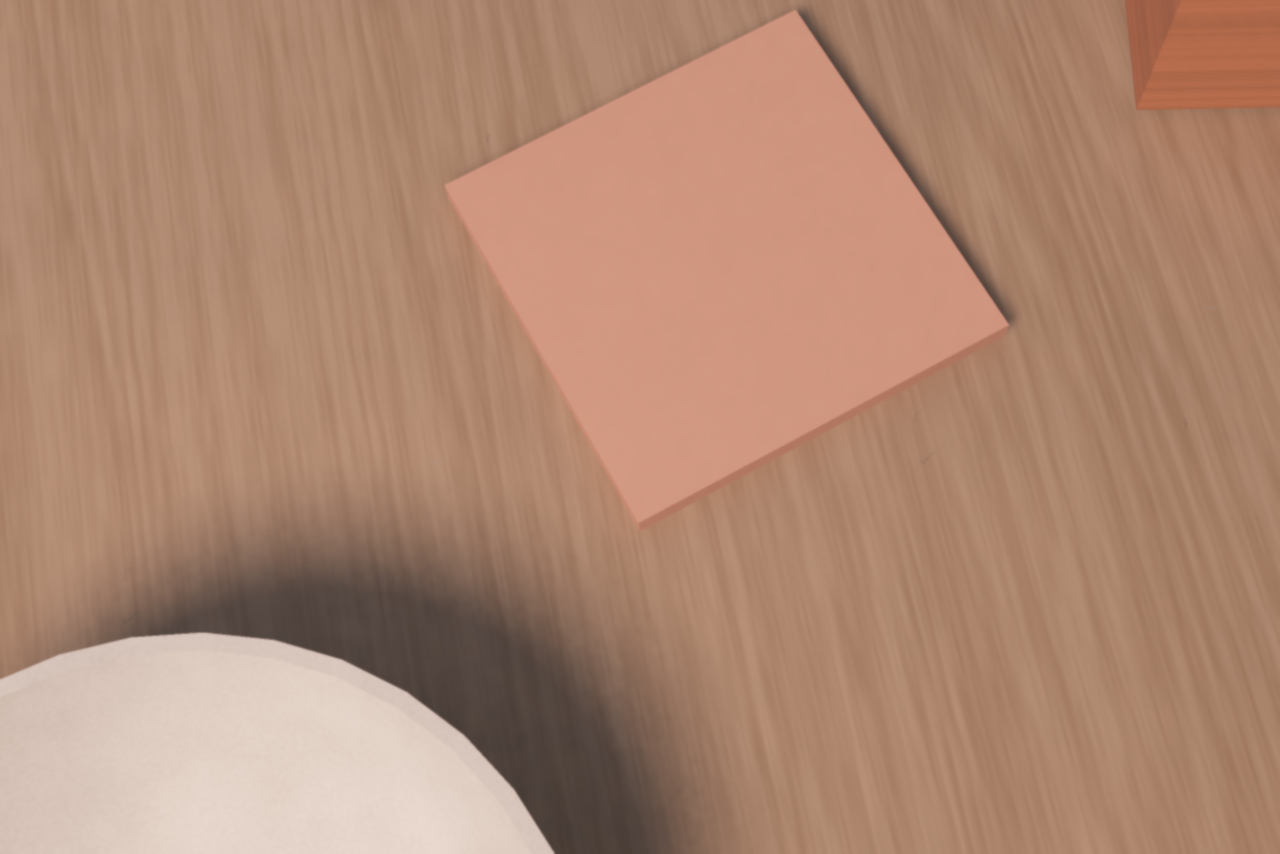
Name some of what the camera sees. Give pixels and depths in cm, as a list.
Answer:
- tile (722, 267): 38.2 cm

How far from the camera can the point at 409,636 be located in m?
0.364

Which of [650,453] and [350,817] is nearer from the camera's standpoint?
[350,817]

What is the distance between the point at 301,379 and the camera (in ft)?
1.258

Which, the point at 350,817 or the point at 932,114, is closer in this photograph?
the point at 350,817

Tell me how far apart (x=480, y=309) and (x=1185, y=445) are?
5.64 inches

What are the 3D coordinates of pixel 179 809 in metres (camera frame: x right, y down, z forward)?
(-0.084, 0.069, 0.343)

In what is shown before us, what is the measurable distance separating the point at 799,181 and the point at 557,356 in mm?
62

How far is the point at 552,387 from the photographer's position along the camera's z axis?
1.248ft

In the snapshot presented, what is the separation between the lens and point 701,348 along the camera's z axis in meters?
0.376

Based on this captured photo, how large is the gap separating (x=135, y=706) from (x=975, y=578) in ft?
0.517

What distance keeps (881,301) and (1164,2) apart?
8.0 centimetres

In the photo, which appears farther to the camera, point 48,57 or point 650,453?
point 48,57

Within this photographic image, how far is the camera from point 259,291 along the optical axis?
1.281 feet

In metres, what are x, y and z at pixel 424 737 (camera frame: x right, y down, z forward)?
(-0.036, 0.052, 0.316)

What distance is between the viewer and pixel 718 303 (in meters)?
0.379

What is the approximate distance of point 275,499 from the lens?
0.375 metres

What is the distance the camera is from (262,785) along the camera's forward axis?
340 millimetres
